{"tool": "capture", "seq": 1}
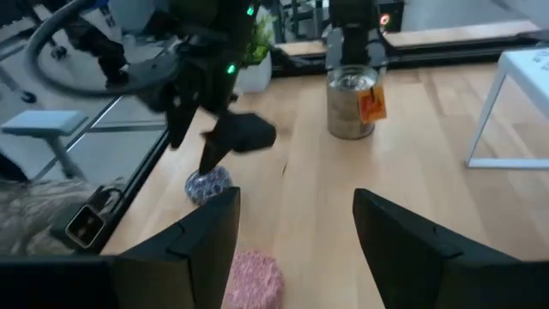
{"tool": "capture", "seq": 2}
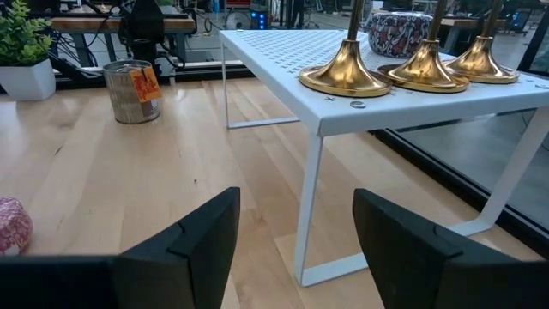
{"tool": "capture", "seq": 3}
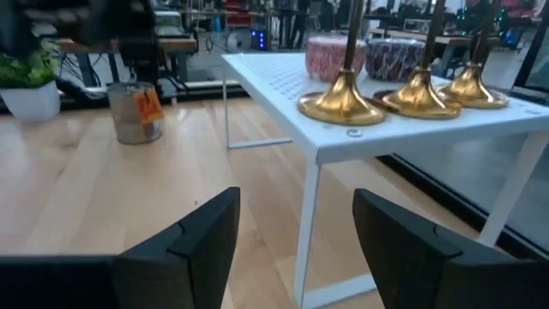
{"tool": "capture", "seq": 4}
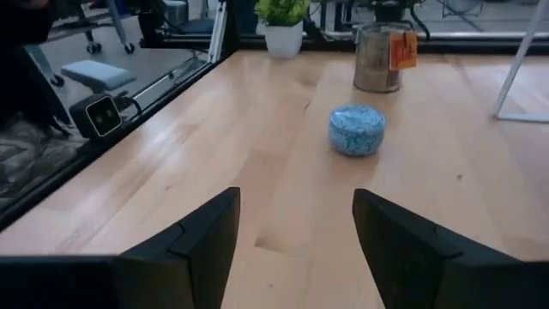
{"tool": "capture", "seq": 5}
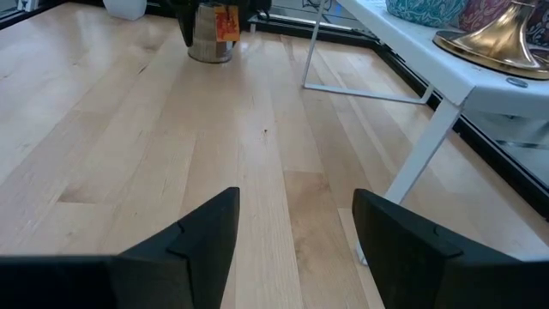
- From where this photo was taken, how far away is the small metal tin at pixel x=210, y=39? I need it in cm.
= 44.9
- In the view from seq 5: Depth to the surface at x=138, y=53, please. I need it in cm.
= 44.9
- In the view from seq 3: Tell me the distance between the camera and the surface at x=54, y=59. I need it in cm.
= 55.4
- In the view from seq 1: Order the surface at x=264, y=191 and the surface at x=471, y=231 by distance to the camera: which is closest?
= surface at x=471, y=231
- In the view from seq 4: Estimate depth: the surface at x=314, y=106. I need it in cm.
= 41.9
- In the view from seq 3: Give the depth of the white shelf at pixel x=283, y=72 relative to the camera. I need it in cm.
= 31.7
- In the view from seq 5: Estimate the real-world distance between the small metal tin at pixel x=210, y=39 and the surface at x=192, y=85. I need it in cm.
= 10.3
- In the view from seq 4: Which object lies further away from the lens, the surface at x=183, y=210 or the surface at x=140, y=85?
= surface at x=140, y=85
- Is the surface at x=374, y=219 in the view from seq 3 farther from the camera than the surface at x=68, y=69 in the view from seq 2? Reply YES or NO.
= NO.
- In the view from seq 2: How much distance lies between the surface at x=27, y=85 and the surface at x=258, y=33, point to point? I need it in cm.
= 46.4
